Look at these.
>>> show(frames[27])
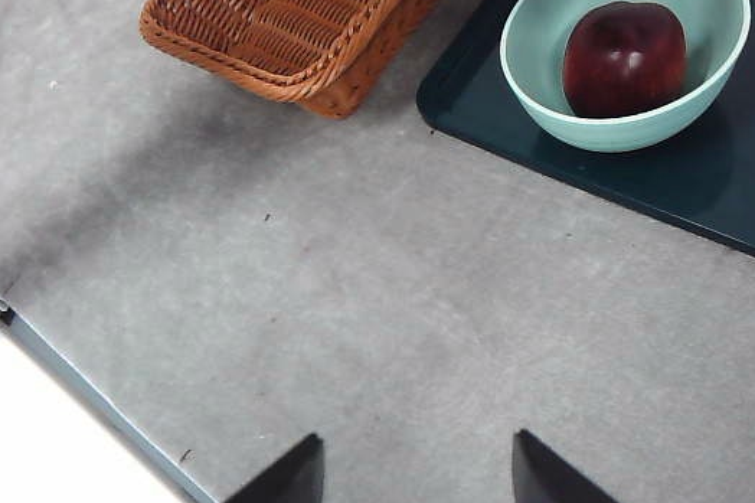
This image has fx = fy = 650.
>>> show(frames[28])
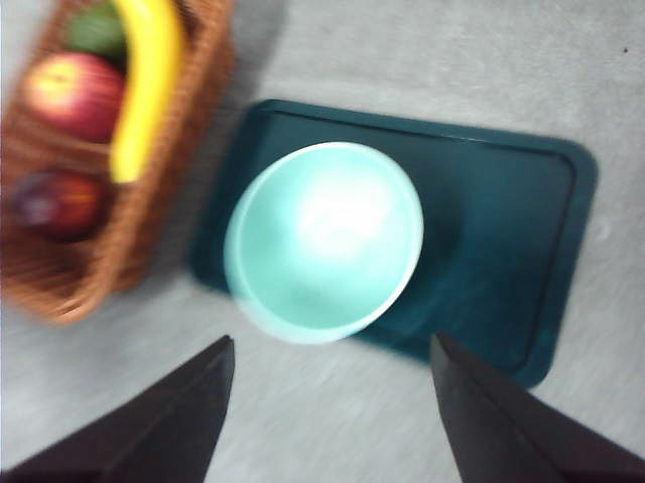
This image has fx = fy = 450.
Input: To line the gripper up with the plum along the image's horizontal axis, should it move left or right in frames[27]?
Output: right
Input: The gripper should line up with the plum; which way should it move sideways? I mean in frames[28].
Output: left
